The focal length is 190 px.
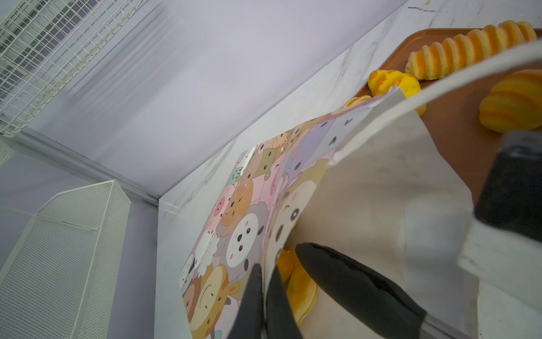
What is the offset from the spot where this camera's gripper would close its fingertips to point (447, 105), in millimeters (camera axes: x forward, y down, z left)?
(211, -143, -293)

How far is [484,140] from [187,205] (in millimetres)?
575

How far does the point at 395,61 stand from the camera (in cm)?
39.9

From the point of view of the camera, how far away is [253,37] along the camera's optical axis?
44.0cm

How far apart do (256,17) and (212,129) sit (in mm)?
274

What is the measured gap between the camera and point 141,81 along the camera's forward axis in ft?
1.38

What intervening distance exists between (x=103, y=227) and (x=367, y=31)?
0.71 m

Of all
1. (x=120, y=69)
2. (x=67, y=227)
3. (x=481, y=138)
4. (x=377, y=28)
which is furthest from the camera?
(x=377, y=28)

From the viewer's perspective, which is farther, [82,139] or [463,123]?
[82,139]

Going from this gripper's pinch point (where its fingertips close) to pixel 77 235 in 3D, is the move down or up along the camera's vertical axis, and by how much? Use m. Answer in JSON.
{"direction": "down", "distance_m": 0.073}

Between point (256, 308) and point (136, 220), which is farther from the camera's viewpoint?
point (136, 220)

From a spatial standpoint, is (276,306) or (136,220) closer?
(276,306)

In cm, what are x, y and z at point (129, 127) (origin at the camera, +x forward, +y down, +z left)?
(46.9, -8.9, 33.6)

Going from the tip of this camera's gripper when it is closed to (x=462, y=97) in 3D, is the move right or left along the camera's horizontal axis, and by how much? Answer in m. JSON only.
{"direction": "right", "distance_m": 0.312}

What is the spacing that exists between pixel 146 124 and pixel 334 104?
1.500ft

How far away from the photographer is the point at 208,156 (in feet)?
1.94

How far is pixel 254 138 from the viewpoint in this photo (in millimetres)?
503

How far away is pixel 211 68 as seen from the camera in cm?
45.0

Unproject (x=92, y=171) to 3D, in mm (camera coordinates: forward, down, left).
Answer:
(477, 12, 434)

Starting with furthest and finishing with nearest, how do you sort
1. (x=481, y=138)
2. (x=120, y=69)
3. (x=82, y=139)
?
1. (x=82, y=139)
2. (x=120, y=69)
3. (x=481, y=138)

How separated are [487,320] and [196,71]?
57.8cm

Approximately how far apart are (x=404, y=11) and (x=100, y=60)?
0.69m

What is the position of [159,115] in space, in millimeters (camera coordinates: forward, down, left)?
(474, -118, 265)

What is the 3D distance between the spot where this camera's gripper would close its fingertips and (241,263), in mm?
43

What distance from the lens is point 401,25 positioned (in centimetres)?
44.6

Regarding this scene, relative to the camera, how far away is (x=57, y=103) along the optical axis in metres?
0.39

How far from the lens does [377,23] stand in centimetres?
51.6
